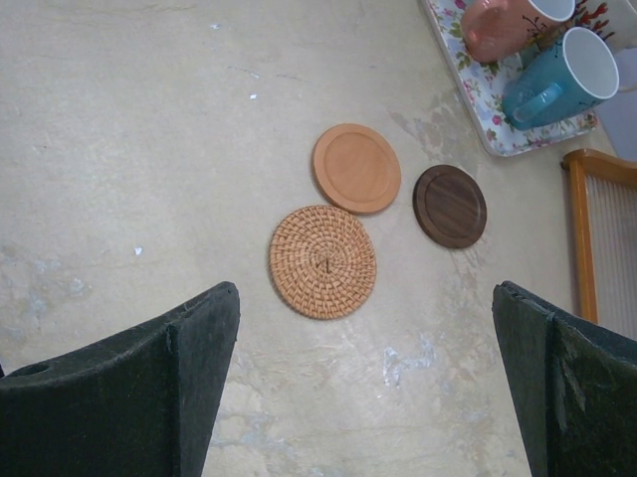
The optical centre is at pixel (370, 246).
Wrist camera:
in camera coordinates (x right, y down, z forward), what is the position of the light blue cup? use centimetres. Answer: 19.5, -16.3, 42.2
